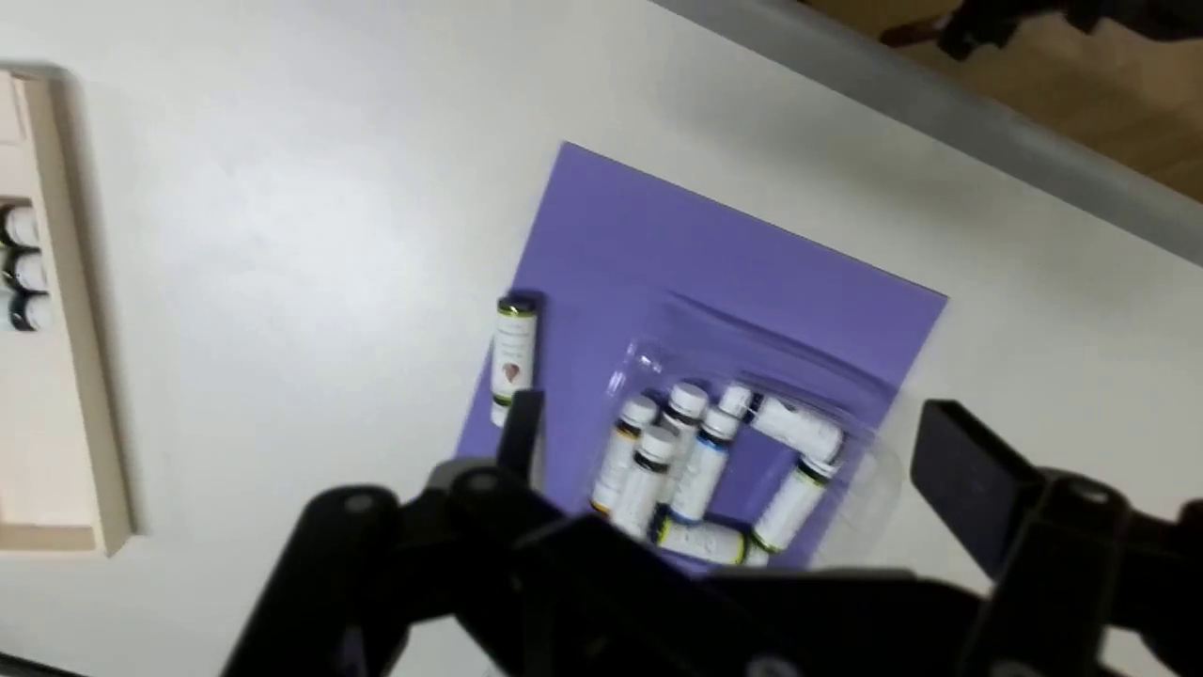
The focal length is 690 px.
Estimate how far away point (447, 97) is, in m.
0.387
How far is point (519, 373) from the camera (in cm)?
41.4
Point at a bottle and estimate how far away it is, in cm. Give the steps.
Position in the image: (720, 424)
Edge pixels: (679, 521), (727, 413)
Size in the image = sqrt((727 - 679)**2 + (521 - 413)**2) = 118 px
Real size ~ 7.9 cm
Distance from the camera = focal length * real size / size in the image = 690 * 7.9 / 118 = 46.2 cm
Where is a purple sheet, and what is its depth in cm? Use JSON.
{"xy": [632, 241], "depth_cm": 41.7}
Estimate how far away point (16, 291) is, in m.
0.393
